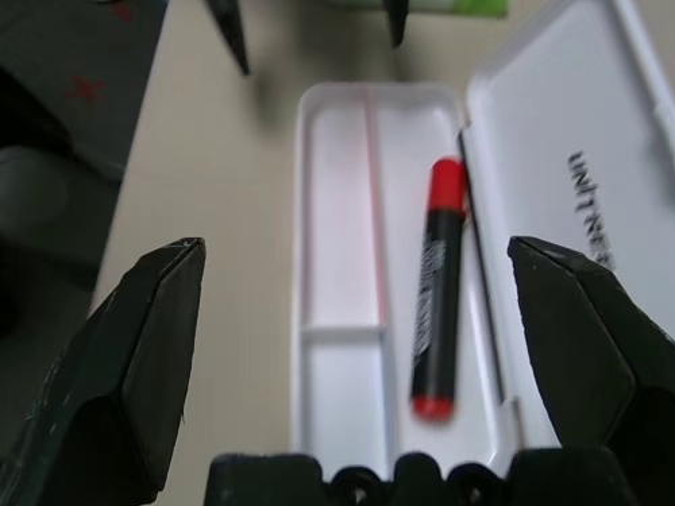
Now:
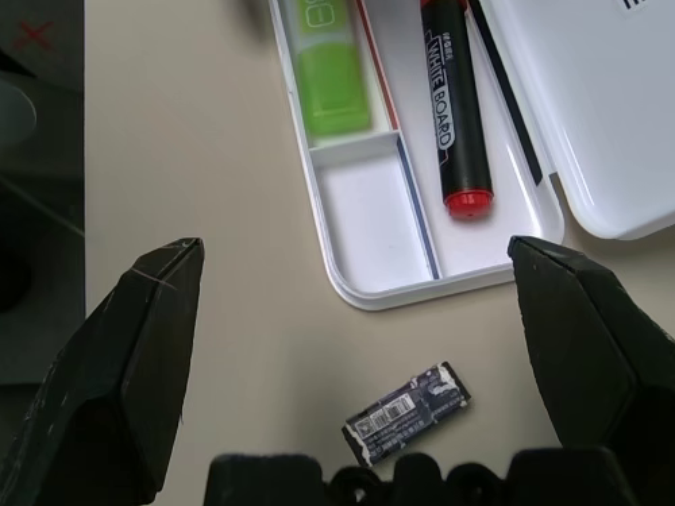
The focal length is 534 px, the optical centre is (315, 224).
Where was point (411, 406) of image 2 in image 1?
out of view
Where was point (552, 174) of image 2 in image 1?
[514, 398]
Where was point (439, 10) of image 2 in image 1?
[441, 218]
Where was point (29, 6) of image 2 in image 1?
[87, 64]
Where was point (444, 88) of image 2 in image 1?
[430, 294]
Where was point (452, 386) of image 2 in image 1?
out of view
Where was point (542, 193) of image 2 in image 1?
[502, 413]
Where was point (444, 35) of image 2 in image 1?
[441, 242]
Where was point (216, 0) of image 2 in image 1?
[249, 159]
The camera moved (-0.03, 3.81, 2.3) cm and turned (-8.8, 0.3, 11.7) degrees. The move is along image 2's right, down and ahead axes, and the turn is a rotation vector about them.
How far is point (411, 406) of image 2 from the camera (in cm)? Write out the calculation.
Match in image 1: out of view, so can't triangulate
Depth by eye ≈ 17.4 cm
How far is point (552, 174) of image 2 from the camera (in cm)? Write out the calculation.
Match in image 1: (514, 398)
Lens distortion: small
Without the rotation = (514, 398) rotated by (8.8, -0.3, -11.7) degrees = (527, 270)
Shift in y = 270 − 174 = 96 px
Pixels from centre = 270 − 224 = 46 px
Depth = (focal length × move down − pixels from centre × move ahead) / shift = (534 × 3.81 − 46 × 2.3) / 96 = (2034.54 − 105.8) / 96 = 1928.74 / 96 = 20.1 cm
